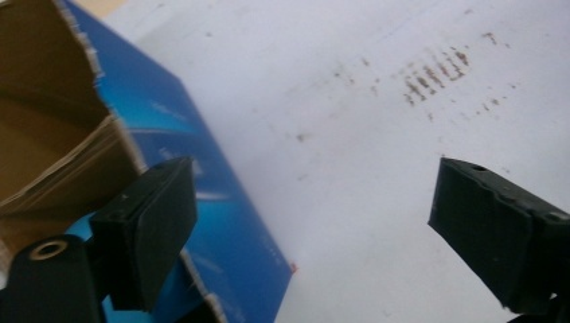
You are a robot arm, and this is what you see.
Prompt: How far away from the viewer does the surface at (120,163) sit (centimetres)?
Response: 19.2 centimetres, roughly.

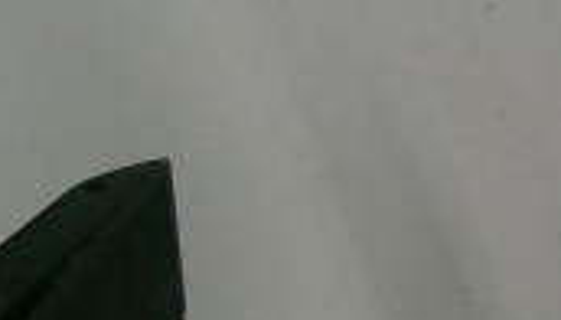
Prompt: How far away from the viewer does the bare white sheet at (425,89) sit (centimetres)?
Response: 21.3 centimetres, roughly.

